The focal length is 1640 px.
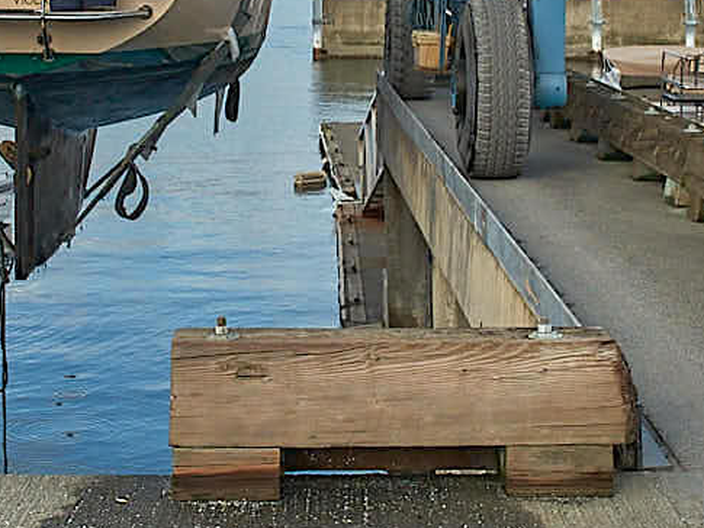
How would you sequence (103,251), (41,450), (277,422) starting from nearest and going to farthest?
(277,422) < (41,450) < (103,251)

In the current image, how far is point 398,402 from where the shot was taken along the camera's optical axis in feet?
17.2

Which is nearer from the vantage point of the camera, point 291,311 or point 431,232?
point 431,232

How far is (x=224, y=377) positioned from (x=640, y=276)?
12.6 feet

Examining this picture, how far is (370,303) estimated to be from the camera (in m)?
20.0

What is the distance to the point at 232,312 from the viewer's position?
21.3 meters

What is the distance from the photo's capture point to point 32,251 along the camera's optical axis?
14.6m

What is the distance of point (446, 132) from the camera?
14591 mm

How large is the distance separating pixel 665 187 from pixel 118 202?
21.6ft

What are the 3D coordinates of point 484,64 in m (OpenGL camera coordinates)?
(0.89, 1.34, -11.01)

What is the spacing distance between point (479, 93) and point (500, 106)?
0.54 ft

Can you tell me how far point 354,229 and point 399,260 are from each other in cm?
535

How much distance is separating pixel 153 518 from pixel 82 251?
68.6 ft

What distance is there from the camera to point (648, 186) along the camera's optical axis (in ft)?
37.6

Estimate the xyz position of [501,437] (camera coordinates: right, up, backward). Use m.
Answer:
(0.48, -0.55, -5.35)

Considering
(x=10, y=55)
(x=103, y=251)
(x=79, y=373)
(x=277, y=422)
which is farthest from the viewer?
(x=103, y=251)

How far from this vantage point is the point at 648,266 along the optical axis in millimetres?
8801

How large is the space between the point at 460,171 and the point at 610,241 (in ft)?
8.34

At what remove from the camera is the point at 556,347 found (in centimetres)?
533

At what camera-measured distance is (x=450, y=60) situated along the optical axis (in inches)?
514

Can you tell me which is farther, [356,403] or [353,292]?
[353,292]

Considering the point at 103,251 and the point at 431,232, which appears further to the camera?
the point at 103,251

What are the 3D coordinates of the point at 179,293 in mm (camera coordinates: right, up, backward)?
(-2385, -409, -22612)
